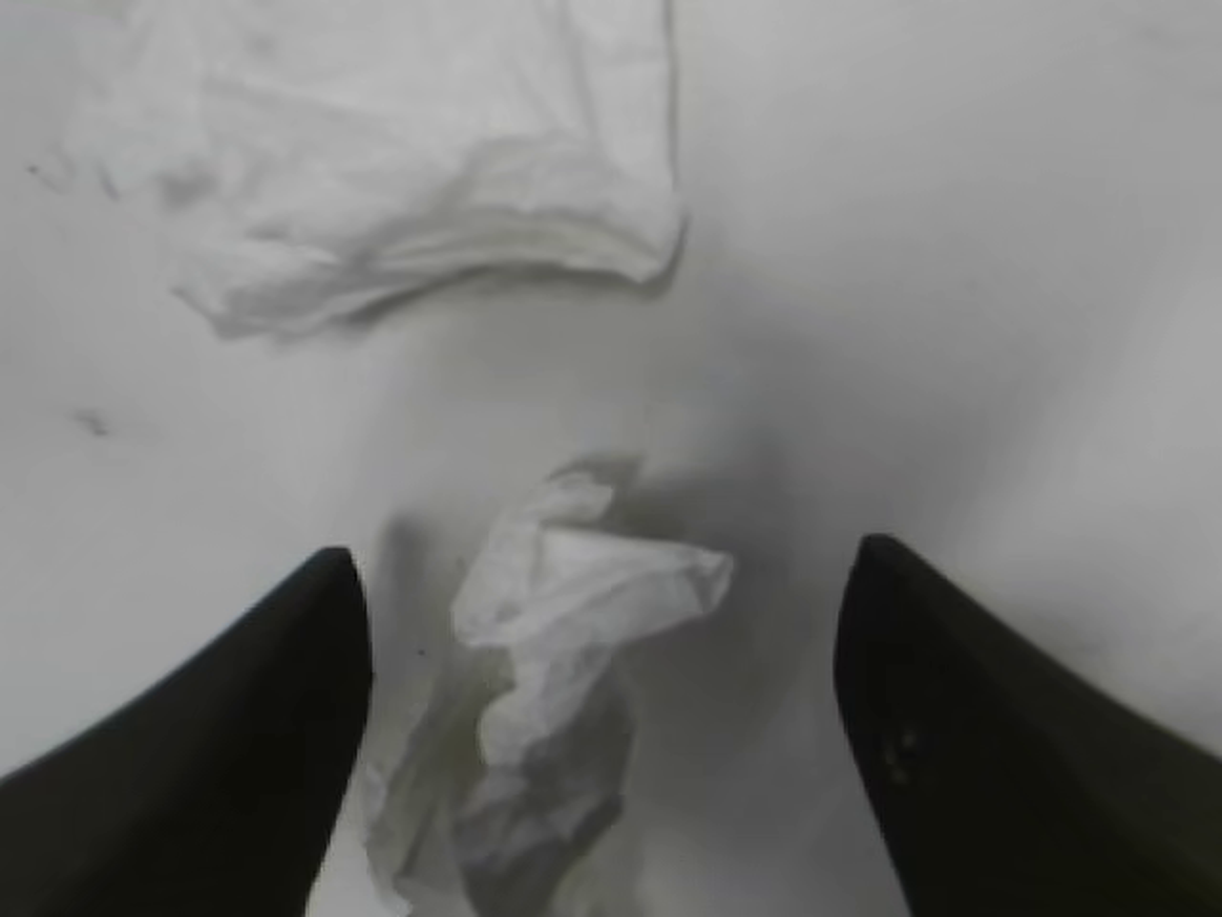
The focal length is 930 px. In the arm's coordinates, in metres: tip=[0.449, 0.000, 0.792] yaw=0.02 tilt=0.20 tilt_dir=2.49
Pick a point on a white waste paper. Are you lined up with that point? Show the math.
White waste paper: pixel (350, 153)
Where the gripper would land: (606, 620)
Error right in the picture: about -0.028 m
Error up in the picture: about 0.058 m
Picture right, in the arm's axes = (cos(yaw), sin(yaw)) = (cos(0.02), sin(0.02)) = (1.000, 0.020)
Picture up, in the arm's axes = (-sin(yaw), cos(yaw)) = (-0.020, 1.000)
Move = error right * picture right + error up * picture up = -0.028 * (1.000, 0.020) + 0.058 * (-0.020, 1.000) = (-0.029, 0.057) m
New position = tip + move = (0.449, 0.000) + (-0.029, 0.057) = (0.420, 0.057) m
Length of the move = sqrt((-0.029)^2 + 0.057^2) = 0.064 m
Lined up (within 0.02 m)? 0.064 >= 0.02, so no
